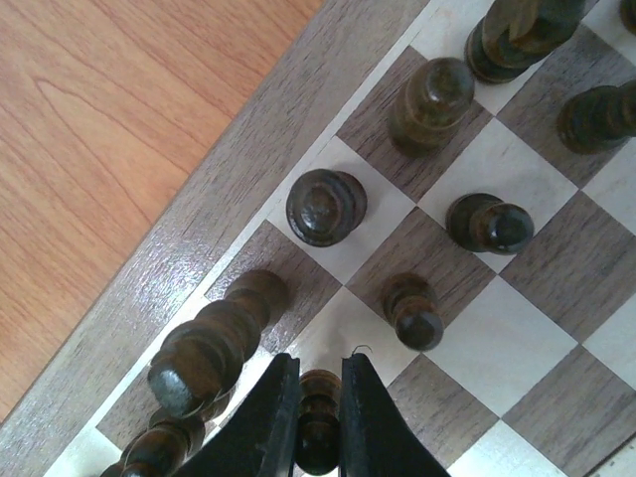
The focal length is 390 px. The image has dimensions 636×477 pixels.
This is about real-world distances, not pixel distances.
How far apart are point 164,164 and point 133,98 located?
26 mm

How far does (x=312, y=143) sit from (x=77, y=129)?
95mm

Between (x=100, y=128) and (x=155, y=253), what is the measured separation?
59 millimetres

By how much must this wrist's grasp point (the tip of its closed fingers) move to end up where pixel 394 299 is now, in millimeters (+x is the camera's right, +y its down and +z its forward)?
(19, -17, 8)

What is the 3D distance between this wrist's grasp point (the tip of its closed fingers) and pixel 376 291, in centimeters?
2.9

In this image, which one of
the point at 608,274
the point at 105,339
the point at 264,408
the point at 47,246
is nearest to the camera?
the point at 264,408

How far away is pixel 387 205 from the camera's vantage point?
0.358 feet

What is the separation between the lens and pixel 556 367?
4.26 inches

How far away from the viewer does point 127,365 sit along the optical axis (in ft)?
0.410

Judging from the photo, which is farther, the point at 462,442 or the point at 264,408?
the point at 462,442

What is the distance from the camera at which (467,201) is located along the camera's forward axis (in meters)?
0.098

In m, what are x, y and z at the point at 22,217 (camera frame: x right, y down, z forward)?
(-0.115, -0.008, 0.150)

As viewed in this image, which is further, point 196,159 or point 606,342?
point 196,159

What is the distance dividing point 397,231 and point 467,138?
0.031 m

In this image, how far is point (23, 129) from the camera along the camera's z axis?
14.5cm

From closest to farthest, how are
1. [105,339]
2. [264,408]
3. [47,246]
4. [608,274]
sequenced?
[264,408] → [608,274] → [105,339] → [47,246]

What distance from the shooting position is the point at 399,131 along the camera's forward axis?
9.1 centimetres

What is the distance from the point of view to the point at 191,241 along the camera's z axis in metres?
0.117

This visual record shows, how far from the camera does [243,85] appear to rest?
134 mm

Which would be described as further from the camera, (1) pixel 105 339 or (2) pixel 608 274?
(1) pixel 105 339

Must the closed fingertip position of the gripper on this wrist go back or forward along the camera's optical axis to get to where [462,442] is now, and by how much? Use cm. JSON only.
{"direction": "forward", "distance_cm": 1.9}

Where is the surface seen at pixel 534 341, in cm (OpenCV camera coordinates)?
(6.0, 2.9, 10.8)

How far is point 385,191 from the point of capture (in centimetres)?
10.9

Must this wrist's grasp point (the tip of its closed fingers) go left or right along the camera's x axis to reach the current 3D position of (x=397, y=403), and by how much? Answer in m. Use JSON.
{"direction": "right", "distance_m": 0.022}

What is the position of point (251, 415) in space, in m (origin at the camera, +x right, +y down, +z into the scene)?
(-0.010, 0.028, 0.061)

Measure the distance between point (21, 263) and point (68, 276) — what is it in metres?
0.020

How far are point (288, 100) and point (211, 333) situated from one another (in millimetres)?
68
